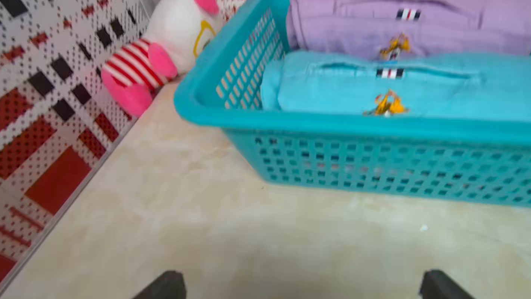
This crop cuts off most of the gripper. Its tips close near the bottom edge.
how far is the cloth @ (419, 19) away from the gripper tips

26.1 cm

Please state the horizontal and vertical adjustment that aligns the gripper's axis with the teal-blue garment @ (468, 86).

12.4 cm to the right, then 4.0 cm up

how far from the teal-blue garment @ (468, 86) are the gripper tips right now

17.7 cm

